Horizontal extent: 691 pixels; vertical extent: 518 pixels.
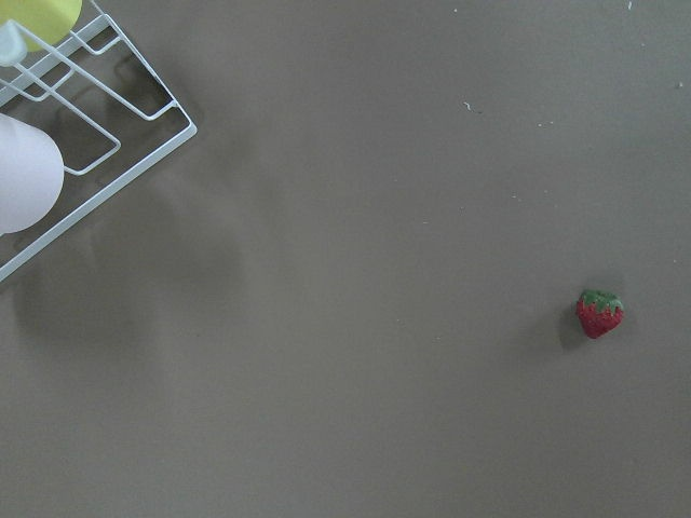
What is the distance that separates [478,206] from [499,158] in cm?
4.4

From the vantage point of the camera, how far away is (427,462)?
37.4 centimetres

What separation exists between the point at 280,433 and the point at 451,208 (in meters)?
0.220

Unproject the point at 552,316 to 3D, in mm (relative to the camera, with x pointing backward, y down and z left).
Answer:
(-387, 42, -159)

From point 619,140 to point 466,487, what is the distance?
0.298 metres

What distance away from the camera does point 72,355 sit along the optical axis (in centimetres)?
39.6

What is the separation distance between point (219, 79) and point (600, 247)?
0.340 metres

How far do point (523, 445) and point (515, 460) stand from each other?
12mm

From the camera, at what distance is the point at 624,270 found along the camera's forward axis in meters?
0.390

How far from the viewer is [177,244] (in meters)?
0.406

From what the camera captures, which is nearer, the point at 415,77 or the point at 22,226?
the point at 22,226

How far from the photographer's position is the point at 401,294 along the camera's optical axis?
1.291ft

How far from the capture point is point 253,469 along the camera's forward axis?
378 millimetres

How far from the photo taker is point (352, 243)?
401 millimetres

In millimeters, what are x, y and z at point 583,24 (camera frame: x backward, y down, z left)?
(-421, -200, -200)

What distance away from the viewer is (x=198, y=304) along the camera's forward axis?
1.307 feet

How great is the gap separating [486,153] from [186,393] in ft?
0.999

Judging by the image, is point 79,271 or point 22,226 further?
point 79,271

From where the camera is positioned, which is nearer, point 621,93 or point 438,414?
point 438,414

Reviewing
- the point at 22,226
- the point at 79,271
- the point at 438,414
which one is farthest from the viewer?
the point at 79,271

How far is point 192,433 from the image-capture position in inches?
15.11

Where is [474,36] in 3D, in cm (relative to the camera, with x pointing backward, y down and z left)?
(-42.4, -19.1, -10.8)

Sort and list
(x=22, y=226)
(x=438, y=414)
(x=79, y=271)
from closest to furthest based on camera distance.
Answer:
(x=22, y=226) → (x=438, y=414) → (x=79, y=271)
